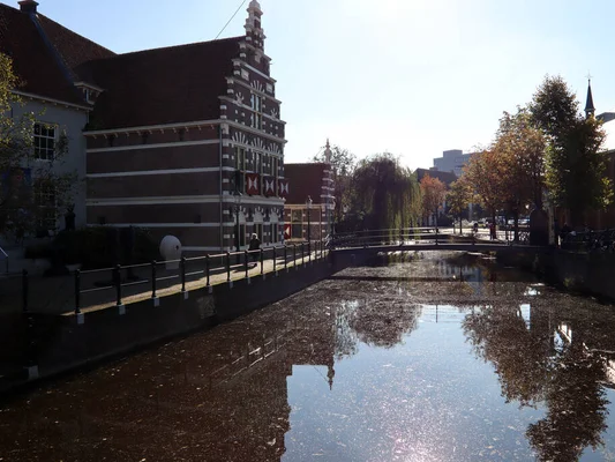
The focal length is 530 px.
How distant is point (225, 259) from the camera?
1768 cm

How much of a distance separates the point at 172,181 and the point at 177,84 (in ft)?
16.5

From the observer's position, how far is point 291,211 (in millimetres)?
42004

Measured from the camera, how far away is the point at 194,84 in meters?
26.2

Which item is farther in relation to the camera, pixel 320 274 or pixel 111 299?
pixel 320 274

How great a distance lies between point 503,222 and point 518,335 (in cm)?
7001

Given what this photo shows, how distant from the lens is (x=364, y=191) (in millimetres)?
40638

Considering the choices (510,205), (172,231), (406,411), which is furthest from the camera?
(510,205)

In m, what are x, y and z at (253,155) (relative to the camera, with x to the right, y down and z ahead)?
(-2.78, -3.88, 27.44)

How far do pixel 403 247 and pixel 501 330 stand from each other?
17046 millimetres

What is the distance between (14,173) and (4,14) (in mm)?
17675

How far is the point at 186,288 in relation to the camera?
14508 millimetres

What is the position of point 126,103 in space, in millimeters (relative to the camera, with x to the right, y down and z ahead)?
(-9221, -6492, 27336)

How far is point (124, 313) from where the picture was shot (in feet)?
38.6

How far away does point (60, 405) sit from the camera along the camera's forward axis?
8.77 metres

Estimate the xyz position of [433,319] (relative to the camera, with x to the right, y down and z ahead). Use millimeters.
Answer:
(3830, 2688, 16159)

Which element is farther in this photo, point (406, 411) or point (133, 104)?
point (133, 104)

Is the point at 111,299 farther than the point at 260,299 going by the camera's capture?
No

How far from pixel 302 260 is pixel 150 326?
1153 centimetres

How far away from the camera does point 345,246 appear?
113ft

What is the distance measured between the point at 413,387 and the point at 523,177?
31.8 metres

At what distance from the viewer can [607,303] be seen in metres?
18.2

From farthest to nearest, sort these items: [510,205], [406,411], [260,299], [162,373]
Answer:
1. [510,205]
2. [260,299]
3. [162,373]
4. [406,411]
